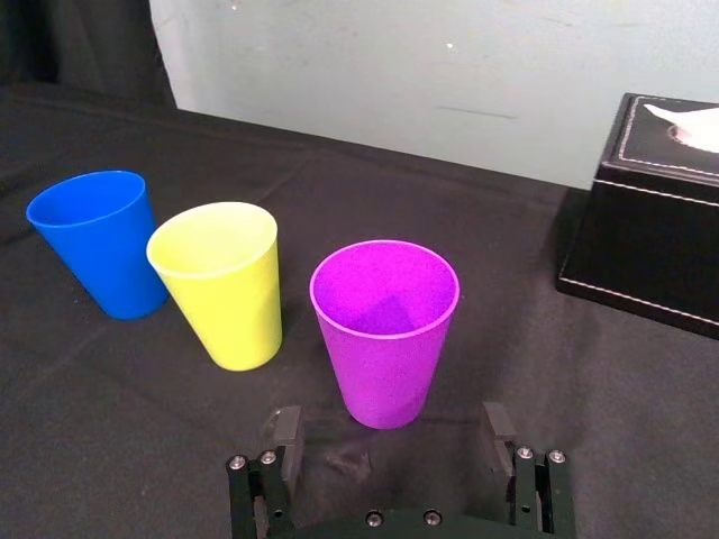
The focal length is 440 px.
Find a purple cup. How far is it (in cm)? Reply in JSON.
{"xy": [385, 294], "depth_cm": 23.1}
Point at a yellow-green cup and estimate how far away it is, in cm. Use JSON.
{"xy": [214, 255], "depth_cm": 25.7}
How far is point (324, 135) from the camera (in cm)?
83.8
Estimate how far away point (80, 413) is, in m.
0.24
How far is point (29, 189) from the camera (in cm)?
43.5
